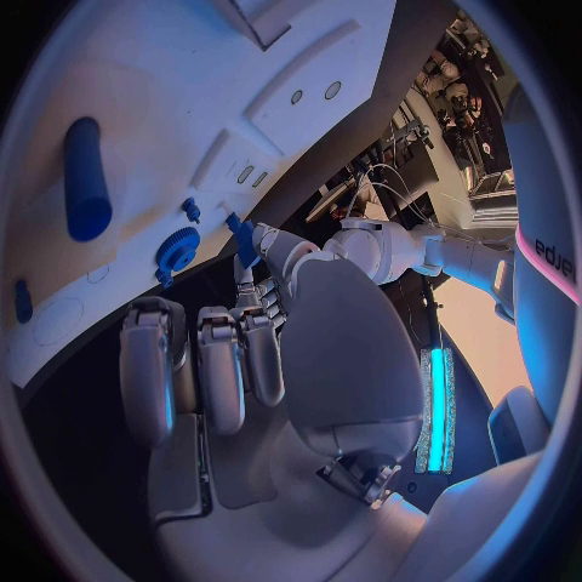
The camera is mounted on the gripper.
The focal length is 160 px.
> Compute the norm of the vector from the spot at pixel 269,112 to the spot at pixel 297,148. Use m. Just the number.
0.099
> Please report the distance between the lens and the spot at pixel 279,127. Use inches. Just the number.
5.0
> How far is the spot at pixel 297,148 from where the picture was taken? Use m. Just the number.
0.188
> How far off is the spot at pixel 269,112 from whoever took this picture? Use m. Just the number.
0.102
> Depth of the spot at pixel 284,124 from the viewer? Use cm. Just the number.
12.6
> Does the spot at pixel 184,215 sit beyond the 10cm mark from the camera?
yep
